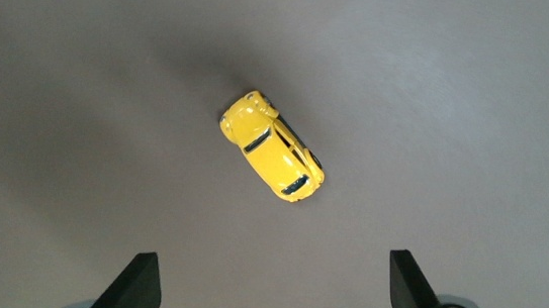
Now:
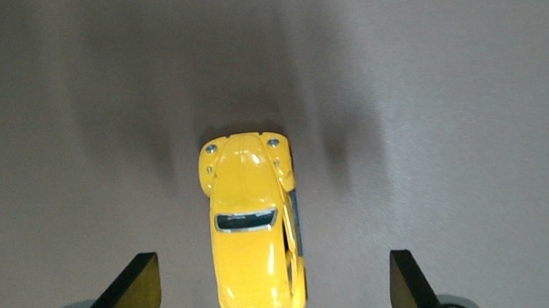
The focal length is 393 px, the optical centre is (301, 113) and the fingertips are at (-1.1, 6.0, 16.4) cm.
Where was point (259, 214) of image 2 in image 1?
[262, 134]
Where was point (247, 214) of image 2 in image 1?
[257, 138]
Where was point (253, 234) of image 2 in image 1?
[264, 145]
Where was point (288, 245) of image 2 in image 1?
[289, 143]
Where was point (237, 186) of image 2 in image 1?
[245, 128]
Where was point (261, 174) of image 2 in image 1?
[253, 116]
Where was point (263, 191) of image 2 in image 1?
[259, 123]
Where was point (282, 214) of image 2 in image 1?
[274, 127]
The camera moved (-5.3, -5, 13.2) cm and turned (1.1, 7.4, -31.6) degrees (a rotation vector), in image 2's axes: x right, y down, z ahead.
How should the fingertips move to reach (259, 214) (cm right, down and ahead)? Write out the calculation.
Same point in image 1: (262, 134)
Lens distortion: small
Without the rotation = (262, 134) rotated by (-1.1, -7.4, 31.6) degrees = (205, 104)
Parallax in y = 104 − 214 = -110 px
Pixels from centre = 104 − 113 = -9 px
Depth = (focal length × move down − pixels from centre × move ahead) ÷ parallax = (393 × (-5) − (-9) × 13.2) ÷ (-110) = (-1965 − (-118.8)) ÷ (-110) = -1846.2 ÷ (-110) = 16.8 cm
Right of the camera = (x − centre x) × depth ÷ focal length = (259 − 301) × 16.8 ÷ 393 = -1.8 cm
Down from the camera = (y − centre y) × depth ÷ focal length = (214 − 113) × 16.8 ÷ 393 = 4.3 cm
Offset = (right, down, depth) − fingertips = (-1.8, 4.3, 16.8) − (-1.1, 6.0, 16.4) = (-0.7, -1.7, 0.4) cm
If I closed now, would that point be between the fingertips? maybe
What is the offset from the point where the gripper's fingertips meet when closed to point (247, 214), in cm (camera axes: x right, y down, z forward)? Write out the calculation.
Same point in image 1: (257, 138)
Lens distortion: small
Without the rotation = (257, 138) rotated by (-1.1, -7.4, 31.6) degrees = (198, 105)
Parallax in y = 105 − 214 = -109 px
Pixels from centre = 105 − 113 = -8 px
Depth = (focal length × move down − pixels from centre × move ahead) ÷ parallax = (393 × (-5) − (-8) × 13.2) ÷ (-109) = (-1965 − (-105.6)) ÷ (-109) = -1859.4 ÷ (-109) = 17.1 cm
Right of the camera = (x − centre x) × depth ÷ focal length = (247 − 301) × 17.1 ÷ 393 = -2.3 cm
Down from the camera = (y − centre y) × depth ÷ focal length = (214 − 113) × 17.1 ÷ 393 = 4.4 cm
Offset = (right, down, depth) − fingertips = (-2.3, 4.4, 17.1) − (-1.1, 6.0, 16.4) = (-1.2, -1.6, 0.7) cm
If I closed now, would that point be between the fingertips? maybe
